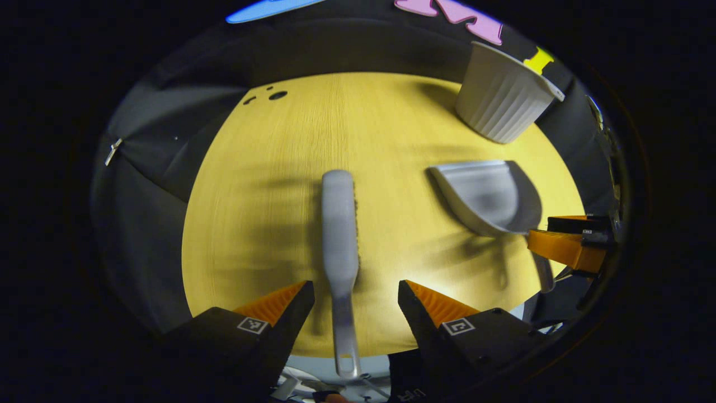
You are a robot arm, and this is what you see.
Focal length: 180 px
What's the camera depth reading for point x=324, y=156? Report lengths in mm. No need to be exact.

Somewhere near 262 millimeters.

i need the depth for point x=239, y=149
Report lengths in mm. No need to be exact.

About 268 millimeters from the camera.

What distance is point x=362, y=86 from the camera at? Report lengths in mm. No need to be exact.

Looks like 351 millimeters.

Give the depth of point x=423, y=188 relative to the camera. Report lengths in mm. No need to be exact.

That's 244 millimeters.

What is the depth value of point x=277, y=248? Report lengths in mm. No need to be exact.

Looks like 208 millimeters.

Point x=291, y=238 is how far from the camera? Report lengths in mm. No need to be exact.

About 214 millimeters from the camera.

